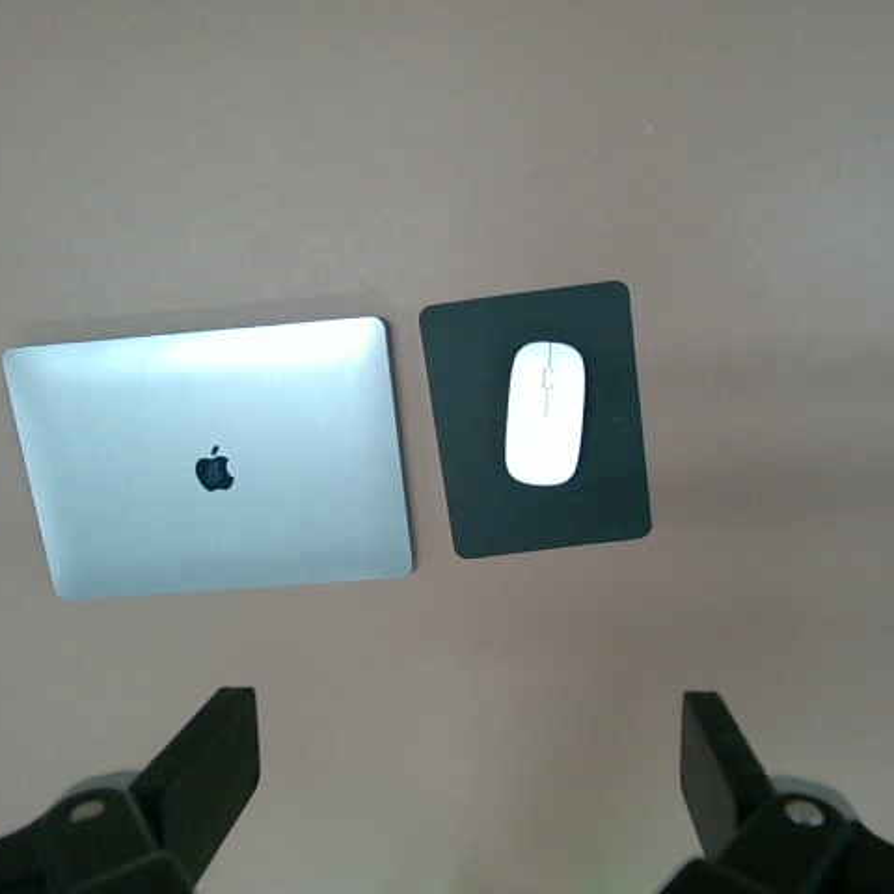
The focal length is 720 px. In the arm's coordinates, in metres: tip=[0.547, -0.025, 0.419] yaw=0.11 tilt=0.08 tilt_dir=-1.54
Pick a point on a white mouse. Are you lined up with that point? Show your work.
White mouse: pixel (542, 429)
Spot straight below the gripper: (504, 449)
Offset right in the image ≈ 0.030 m
Offset up in the image ≈ 0.015 m
Image right, in the arm's axes = (cos(yaw), sin(yaw)) = (cos(0.11), sin(0.11)) = (0.994, 0.110)
Image up, in the arm's axes = (-sin(yaw), cos(yaw)) = (-0.110, 0.994)
Move = offset right × image right + offset up × image up = 0.030 × (0.994, 0.110) + 0.015 × (-0.110, 0.994) = (0.028, 0.018) m
New position = tip + move = (0.547, -0.025) + (0.028, 0.018) = (0.575, -0.007) m
Distance to move = √(0.028² + 0.018²) = 0.033 m
Lined up (within 0.02 m)? 0.033 ≥ 0.02, so no
